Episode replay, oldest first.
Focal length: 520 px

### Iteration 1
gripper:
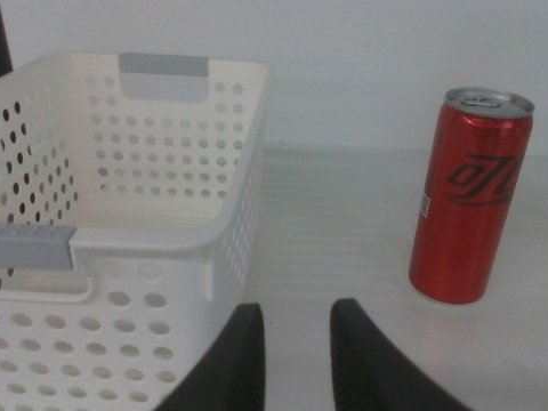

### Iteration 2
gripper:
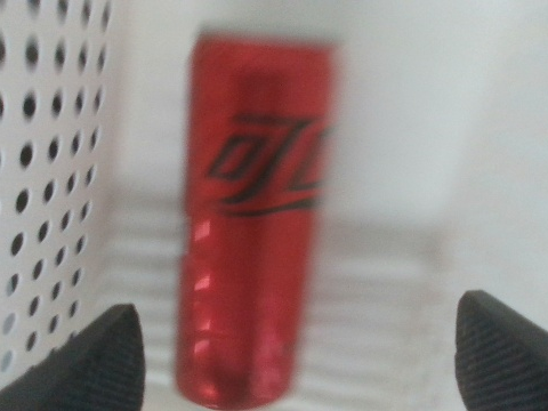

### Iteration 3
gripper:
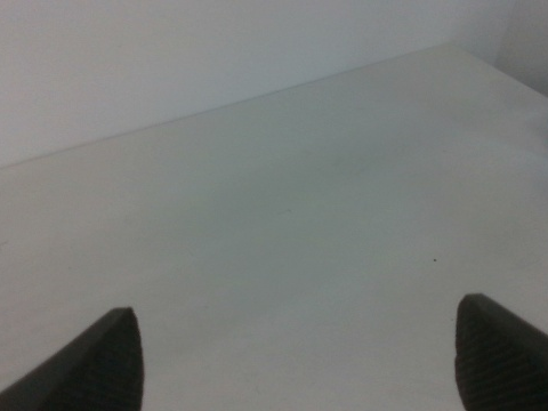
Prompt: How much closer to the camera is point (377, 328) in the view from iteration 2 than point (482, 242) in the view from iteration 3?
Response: 25.9 cm

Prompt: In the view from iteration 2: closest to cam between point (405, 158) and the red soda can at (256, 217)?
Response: The red soda can at (256, 217)

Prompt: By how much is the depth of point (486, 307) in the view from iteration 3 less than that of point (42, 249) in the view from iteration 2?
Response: 9.8 cm

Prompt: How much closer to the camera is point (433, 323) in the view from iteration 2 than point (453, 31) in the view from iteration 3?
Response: 58.5 cm

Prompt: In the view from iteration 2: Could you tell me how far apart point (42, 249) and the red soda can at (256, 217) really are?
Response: 8.3 cm

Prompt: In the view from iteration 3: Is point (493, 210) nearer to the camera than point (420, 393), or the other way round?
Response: Point (420, 393)

